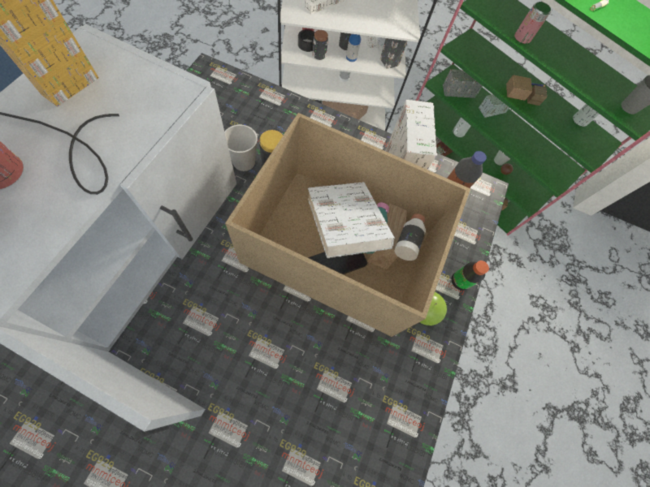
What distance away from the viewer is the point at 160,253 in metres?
0.842

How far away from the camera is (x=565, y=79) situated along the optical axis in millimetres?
1319

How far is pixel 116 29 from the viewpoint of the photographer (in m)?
2.281

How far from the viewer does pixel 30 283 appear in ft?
1.606

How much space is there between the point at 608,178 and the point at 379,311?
6.180 feet

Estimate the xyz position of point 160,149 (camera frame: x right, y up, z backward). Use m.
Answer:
(-0.269, 0.154, -0.590)

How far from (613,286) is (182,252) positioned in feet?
7.166

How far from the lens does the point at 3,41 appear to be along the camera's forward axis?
1.622 ft

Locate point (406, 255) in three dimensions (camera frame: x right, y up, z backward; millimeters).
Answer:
(175, -25, -773)

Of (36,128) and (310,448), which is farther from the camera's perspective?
(310,448)

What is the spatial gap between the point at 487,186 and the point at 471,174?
180 millimetres

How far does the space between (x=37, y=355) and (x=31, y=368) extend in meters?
0.385

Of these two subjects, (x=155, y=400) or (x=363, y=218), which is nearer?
(x=155, y=400)

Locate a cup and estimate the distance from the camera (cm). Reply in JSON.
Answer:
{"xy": [240, 143], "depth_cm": 95.1}

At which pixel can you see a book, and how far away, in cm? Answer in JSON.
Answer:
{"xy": [348, 220], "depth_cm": 73.5}

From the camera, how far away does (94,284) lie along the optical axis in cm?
64.9

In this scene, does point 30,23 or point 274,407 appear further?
point 274,407

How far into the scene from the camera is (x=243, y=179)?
0.956 meters

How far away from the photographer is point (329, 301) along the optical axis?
0.811 m

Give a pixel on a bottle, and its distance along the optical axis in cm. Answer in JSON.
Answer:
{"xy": [411, 238], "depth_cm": 76.1}
